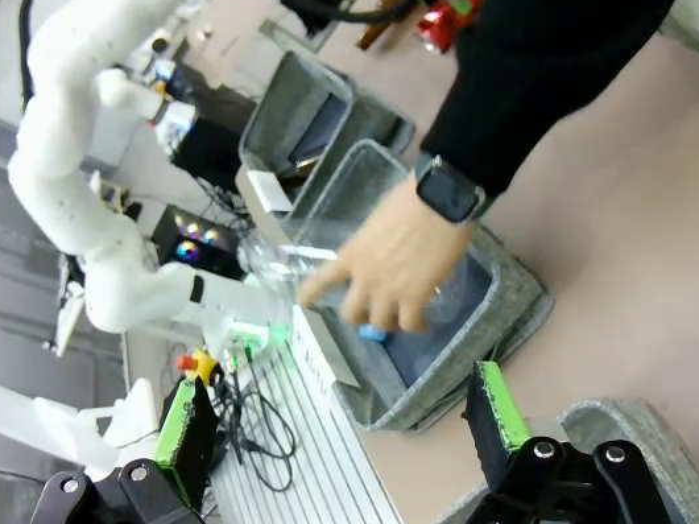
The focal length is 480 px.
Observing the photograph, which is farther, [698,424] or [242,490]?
[242,490]

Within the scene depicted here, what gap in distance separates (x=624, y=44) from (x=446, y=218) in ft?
0.619

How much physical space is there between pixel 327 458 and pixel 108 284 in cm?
45.3

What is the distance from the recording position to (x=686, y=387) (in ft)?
1.079

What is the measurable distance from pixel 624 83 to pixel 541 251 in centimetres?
22.3

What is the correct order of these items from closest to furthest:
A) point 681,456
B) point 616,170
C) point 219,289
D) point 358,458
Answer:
1. point 681,456
2. point 616,170
3. point 358,458
4. point 219,289

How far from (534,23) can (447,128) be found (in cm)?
10.5

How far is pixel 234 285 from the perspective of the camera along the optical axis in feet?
3.002

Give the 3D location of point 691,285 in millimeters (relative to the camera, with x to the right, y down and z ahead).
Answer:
(308, 19, 355)

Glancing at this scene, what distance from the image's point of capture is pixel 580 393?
413mm

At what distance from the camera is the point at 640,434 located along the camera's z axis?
27.7cm

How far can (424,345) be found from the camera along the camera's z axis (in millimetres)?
596

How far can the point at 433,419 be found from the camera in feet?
1.765

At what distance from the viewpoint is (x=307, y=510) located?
66.5cm

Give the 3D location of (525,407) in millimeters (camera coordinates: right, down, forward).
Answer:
(183, 147, 459)

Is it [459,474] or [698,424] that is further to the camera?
[459,474]

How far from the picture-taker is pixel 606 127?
1.568 feet

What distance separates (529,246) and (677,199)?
181 millimetres

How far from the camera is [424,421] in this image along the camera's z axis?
0.546 m

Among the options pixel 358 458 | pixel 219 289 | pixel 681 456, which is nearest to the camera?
pixel 681 456

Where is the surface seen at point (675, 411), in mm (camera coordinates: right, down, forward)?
(280, 123, 330)

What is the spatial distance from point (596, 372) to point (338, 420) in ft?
1.306
